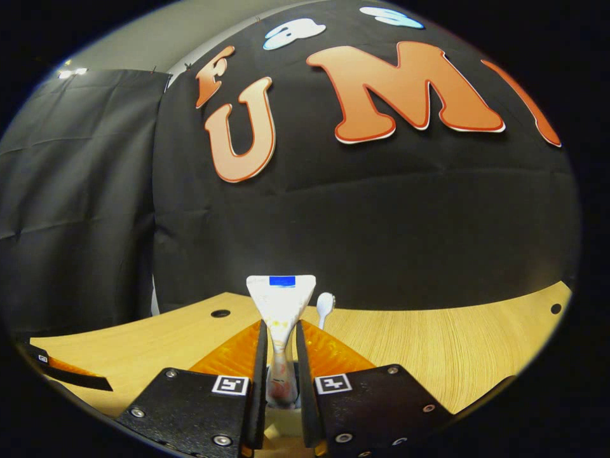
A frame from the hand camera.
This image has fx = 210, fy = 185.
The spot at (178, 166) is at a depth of 24.9 inches.
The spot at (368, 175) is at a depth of 13.5 inches.
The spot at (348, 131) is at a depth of 13.4 inches.
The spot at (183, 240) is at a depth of 24.6 inches.
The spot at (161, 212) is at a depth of 25.1 inches.
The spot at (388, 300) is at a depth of 14.0 inches.
